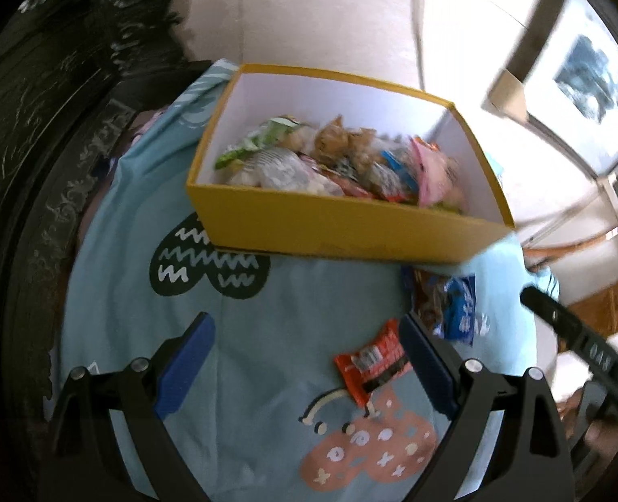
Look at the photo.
Using depth, how far is the surface at column 470, row 367 from the blue cookie packet seen at column 455, row 308 in cm?
=> 22.5
Tell me the distance from the camera to the red packet seen at column 370, row 363. In cm, please.
=> 22.6
Please tell me the depth of the blue cookie packet seen at column 455, row 308 as seen from the camera. In cm, please.
=> 25.4
Say which is more distant from the camera: the yellow box seen at column 326, row 227 or the surface at column 470, row 367.
=> yellow box seen at column 326, row 227
